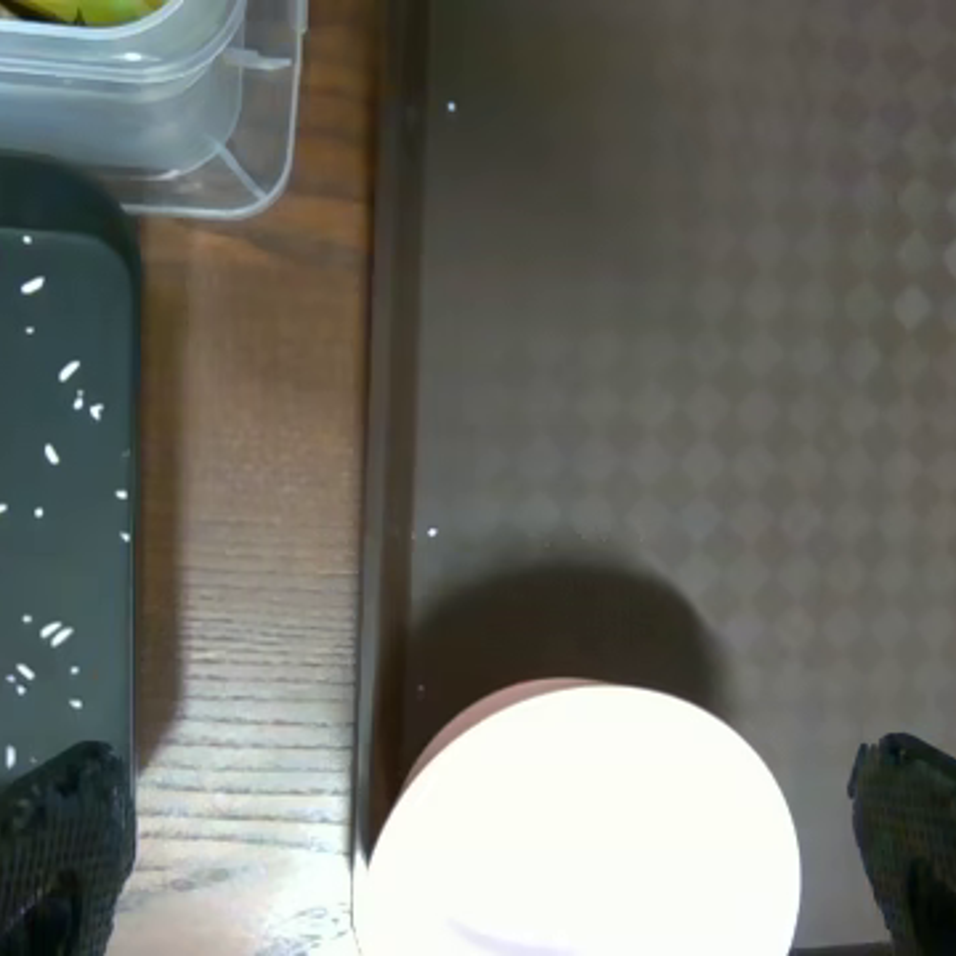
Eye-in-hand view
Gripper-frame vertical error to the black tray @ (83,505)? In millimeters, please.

41 millimeters down

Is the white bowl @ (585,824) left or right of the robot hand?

right

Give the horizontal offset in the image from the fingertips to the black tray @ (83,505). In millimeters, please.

112 millimeters left

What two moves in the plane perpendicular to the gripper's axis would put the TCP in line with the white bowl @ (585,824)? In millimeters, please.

27 millimeters right, then 107 millimeters down

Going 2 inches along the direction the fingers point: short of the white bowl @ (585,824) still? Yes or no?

yes

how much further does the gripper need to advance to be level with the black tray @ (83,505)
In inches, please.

5.6 inches

